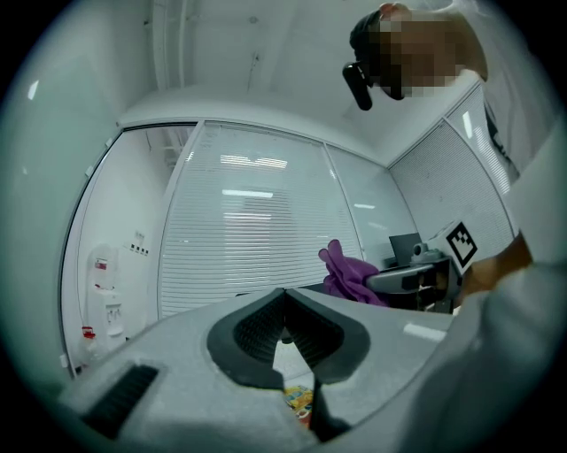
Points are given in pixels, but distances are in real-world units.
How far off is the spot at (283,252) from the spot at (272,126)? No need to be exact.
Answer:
They're about 119 centimeters apart.
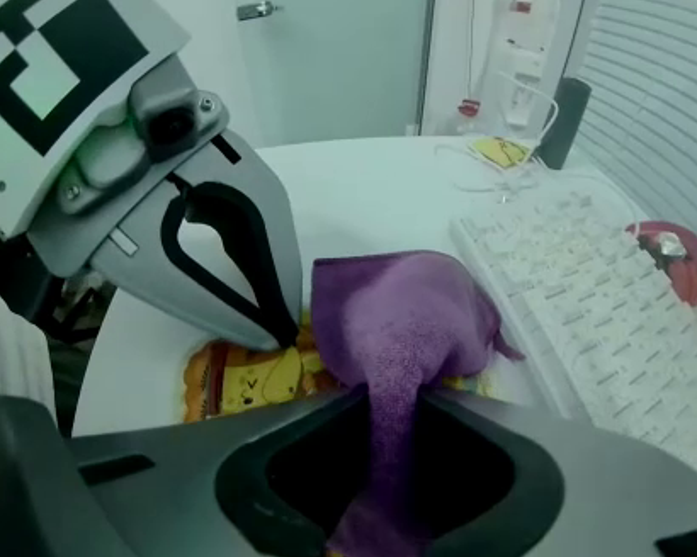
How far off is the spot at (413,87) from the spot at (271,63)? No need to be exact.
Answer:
They're about 72 centimeters apart.
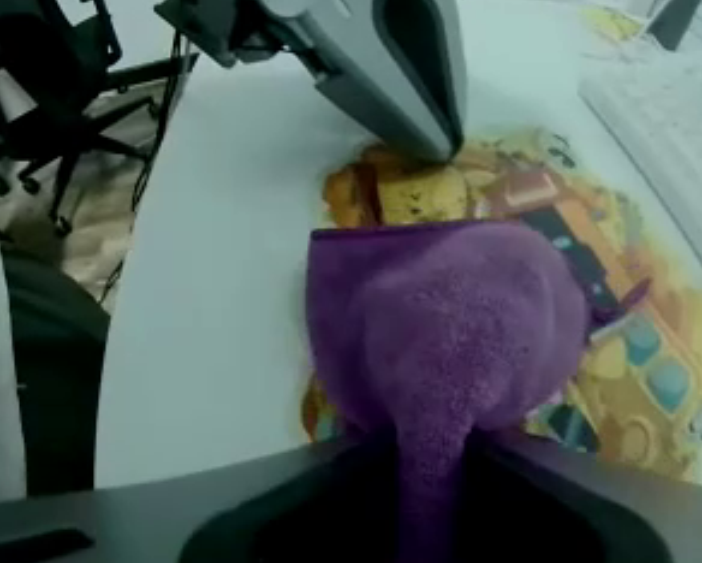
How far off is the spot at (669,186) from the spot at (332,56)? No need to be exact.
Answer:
They're about 20 centimeters apart.
